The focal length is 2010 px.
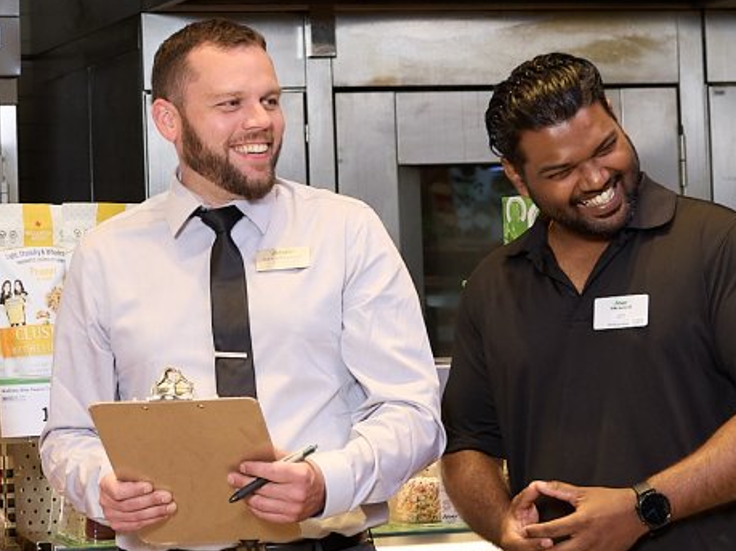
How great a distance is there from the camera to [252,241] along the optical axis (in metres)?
3.00

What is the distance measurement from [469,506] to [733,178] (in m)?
3.41

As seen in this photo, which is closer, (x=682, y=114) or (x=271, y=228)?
(x=271, y=228)

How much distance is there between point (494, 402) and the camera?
3.23m

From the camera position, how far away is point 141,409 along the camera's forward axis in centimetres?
259

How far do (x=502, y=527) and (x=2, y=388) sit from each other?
2.74ft

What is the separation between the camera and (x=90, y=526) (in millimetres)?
3374

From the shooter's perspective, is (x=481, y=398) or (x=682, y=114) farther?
(x=682, y=114)

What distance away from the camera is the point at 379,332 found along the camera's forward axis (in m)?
2.96

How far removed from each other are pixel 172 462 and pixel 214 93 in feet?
1.85

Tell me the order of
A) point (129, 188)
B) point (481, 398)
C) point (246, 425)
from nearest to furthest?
point (246, 425) → point (481, 398) → point (129, 188)

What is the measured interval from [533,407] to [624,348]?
0.58ft

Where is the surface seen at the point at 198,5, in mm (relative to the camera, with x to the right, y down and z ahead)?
(-494, -782, 5789)

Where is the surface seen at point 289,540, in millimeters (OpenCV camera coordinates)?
(-113, 376, 2844)

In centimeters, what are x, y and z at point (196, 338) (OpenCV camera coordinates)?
(-25, 9, 295)

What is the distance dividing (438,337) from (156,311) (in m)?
3.23

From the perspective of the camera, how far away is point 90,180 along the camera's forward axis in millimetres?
6463

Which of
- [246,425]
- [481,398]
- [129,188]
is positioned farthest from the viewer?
[129,188]

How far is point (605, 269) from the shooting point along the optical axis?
121 inches

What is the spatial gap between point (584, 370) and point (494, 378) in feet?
0.59

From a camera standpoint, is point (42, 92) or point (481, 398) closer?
point (481, 398)

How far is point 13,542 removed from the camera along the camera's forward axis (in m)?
3.44

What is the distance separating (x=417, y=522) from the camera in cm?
359
